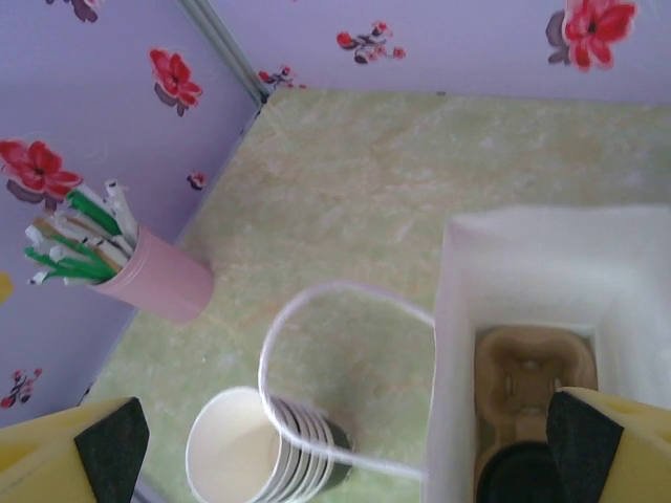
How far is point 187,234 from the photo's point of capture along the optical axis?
2.429 ft

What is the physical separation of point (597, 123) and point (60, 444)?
632 millimetres

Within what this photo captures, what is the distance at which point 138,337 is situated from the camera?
26.41 inches

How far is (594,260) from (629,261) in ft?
0.06

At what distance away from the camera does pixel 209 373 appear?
586 millimetres

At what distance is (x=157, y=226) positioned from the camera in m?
0.77

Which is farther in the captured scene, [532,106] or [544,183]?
[532,106]

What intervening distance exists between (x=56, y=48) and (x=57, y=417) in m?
0.68

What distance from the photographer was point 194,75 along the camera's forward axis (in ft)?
2.47

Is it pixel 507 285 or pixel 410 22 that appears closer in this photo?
pixel 507 285

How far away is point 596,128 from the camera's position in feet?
1.72

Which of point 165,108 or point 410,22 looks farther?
point 165,108

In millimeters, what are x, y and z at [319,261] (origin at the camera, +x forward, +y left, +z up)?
(600, 28, -13)

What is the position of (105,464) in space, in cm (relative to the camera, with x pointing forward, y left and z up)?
(8.0, 4.6, -4.2)

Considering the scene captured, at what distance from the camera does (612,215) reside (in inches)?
8.53

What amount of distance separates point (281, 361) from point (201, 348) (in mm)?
142

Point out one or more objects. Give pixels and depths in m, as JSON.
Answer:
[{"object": "small paper takeout coffee", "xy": [512, 473], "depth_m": 0.290}, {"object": "tall white paper bag", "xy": [524, 246], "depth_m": 0.261}]

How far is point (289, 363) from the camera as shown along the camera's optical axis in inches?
21.41
